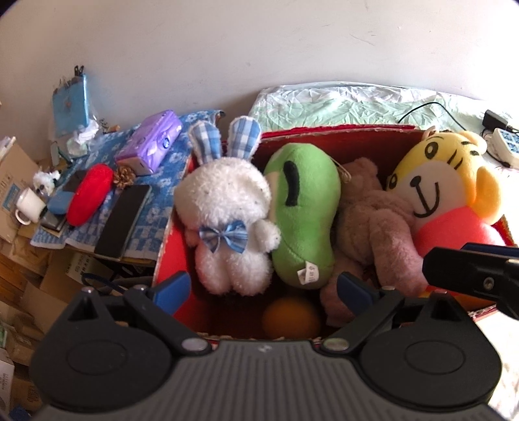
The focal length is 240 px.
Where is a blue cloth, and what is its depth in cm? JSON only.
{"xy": [155, 207], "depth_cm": 39.9}
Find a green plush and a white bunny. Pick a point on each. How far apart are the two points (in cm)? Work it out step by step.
Green plush: at (305, 207), depth ≈ 18.7 cm
White bunny: at (226, 207), depth ≈ 17.4 cm
Difference in the image plane ≈ 5.9 cm
Depth difference = 18.7 − 17.4 = 1.3 cm
Distance = √(difference in the image plane² + depth difference²) = √(5.9² + 1.3²) = 6.0 cm
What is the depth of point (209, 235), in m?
0.19
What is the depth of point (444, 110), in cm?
40.5
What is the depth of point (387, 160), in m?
0.23
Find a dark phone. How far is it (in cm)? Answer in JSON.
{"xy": [123, 220], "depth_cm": 38.7}
